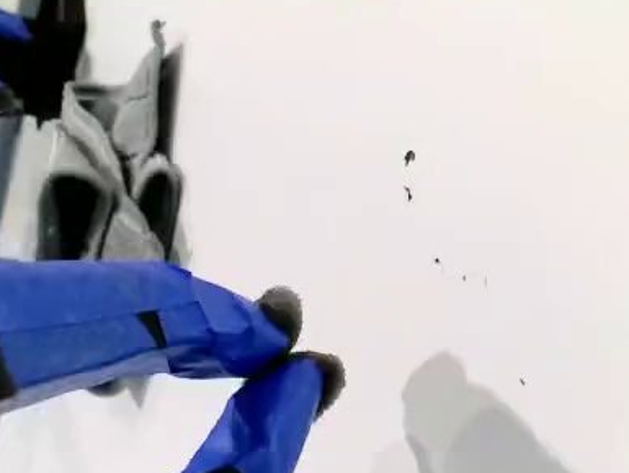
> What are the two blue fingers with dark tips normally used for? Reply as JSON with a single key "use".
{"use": "gripping and picking up objects"}
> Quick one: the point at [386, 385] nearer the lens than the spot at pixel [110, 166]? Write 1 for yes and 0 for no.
1
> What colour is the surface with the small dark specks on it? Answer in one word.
White
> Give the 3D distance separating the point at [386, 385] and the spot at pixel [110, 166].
246 millimetres
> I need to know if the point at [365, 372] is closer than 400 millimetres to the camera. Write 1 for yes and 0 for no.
1
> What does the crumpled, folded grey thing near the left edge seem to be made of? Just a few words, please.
Fabric or cloth
